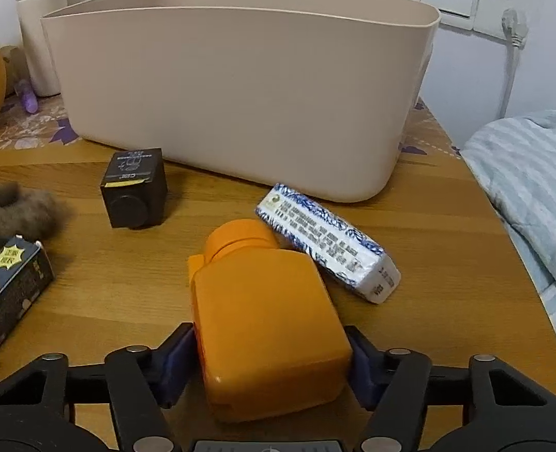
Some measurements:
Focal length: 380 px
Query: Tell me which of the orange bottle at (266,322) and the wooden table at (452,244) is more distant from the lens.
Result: the wooden table
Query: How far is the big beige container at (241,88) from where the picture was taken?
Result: 20.3 cm
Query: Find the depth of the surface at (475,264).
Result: 21.0 cm
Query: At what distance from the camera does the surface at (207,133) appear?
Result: 23.5 cm
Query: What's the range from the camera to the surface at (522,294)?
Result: 19.2 cm
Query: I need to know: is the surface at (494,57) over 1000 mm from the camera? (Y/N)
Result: N
